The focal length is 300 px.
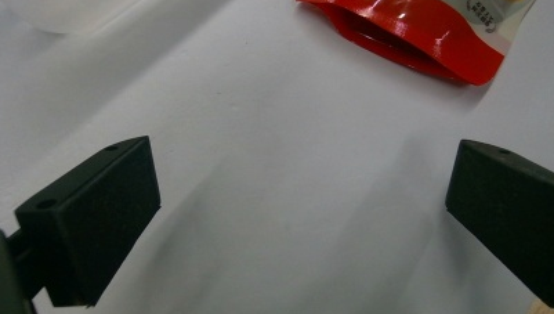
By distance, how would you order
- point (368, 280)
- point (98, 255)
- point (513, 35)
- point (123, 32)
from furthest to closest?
point (123, 32) > point (513, 35) > point (368, 280) > point (98, 255)

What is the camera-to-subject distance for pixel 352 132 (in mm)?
119

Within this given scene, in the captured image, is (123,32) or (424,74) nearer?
(424,74)

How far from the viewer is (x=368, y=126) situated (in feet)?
0.39

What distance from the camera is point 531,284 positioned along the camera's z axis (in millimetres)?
66

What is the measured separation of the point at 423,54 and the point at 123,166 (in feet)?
0.39

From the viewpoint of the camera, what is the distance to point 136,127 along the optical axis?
127 mm

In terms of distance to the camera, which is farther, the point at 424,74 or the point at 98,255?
the point at 424,74

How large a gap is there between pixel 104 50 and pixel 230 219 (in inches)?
4.14

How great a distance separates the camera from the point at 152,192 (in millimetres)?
86

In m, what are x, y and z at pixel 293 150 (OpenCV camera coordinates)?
(0.007, -0.003, 0.118)

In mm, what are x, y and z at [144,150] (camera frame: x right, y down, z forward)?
(-36, -2, 82)

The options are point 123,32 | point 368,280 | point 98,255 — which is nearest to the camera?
point 98,255

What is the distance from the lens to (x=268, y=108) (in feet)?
0.41

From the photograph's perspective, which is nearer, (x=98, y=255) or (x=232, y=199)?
(x=98, y=255)

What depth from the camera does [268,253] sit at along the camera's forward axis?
10.4cm

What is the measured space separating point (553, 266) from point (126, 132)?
0.463 ft

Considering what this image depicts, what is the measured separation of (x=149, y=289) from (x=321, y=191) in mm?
68

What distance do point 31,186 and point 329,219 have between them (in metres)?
0.12

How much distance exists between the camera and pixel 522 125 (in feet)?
0.38

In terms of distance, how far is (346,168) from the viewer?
113 mm

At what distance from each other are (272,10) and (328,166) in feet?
0.28

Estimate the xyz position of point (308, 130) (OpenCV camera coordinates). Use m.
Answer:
(0.013, -0.011, 0.120)
